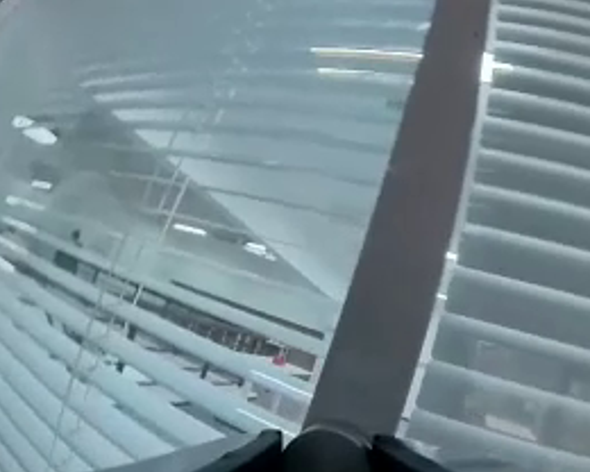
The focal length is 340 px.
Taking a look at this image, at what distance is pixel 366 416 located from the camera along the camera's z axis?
0.105 metres

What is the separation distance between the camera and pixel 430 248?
0.385ft

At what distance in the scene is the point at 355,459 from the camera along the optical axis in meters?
0.094

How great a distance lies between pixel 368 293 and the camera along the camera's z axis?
0.117 meters

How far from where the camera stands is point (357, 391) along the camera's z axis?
0.356 feet

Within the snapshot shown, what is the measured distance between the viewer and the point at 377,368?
110 millimetres

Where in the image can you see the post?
[423, 144]

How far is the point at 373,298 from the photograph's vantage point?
117mm
